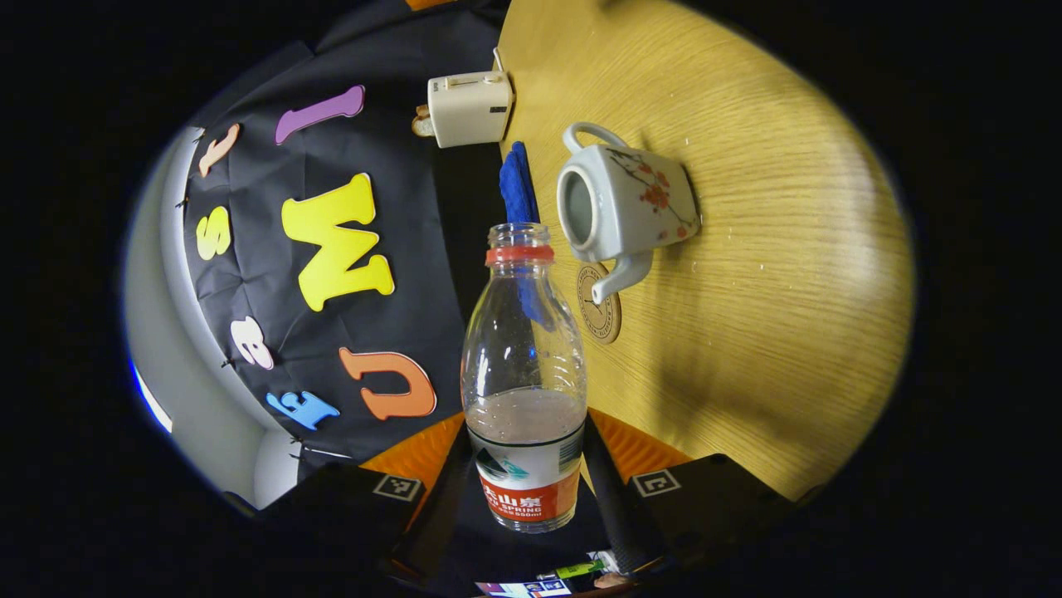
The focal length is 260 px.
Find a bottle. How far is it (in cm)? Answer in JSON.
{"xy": [521, 360], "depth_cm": 9.3}
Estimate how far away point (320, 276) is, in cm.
53.5
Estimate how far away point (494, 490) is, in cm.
9.1
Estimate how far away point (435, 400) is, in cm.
69.2
